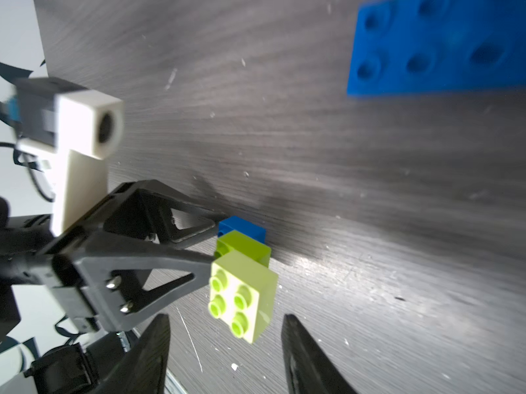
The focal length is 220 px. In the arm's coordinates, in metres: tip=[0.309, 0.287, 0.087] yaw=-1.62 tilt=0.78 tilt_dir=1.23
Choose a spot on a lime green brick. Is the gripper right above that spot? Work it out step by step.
Lime green brick: pixel (242, 282)
Spot straight below the gripper: (263, 298)
Offset right in the image ≈ -0.011 m
Offset up in the image ≈ 0.004 m
Image right, in the arm's axes = (cos(yaw), sin(yaw)) = (cos(-1.62), sin(-1.62)) = (-0.049, -0.999)
Image up, in the arm's axes = (-sin(yaw), cos(yaw)) = (0.999, -0.049)
Move = offset right × image right + offset up × image up = -0.011 × (-0.049, -0.999) + 0.004 × (0.999, -0.049) = (0.005, 0.011) m
Goal = tip + move = (0.309, 0.287) + (0.005, 0.011) = (0.314, 0.298) m
Length of the move = √(0.005² + 0.011²) = 0.012 m
Lined up (within 0.02 m)? 0.012 < 0.02, so yes
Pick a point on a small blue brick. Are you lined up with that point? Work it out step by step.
Small blue brick: pixel (251, 230)
Spot straight below the gripper: (263, 298)
Offset right in the image ≈ -0.041 m
Offset up in the image ≈ 0.010 m
Image right, in the arm's axes = (cos(yaw), sin(yaw)) = (cos(-1.62), sin(-1.62)) = (-0.049, -0.999)
Image up, in the arm's axes = (-sin(yaw), cos(yaw)) = (0.999, -0.049)
Move = offset right × image right + offset up × image up = -0.041 × (-0.049, -0.999) + 0.010 × (0.999, -0.049) = (0.012, 0.040) m
Goal = tip + move = (0.309, 0.287) + (0.012, 0.040) = (0.321, 0.327) m
Length of the move = √(0.012² + 0.040²) = 0.042 m
Lined up (within 0.02 m)? 0.042 ≥ 0.02, so no
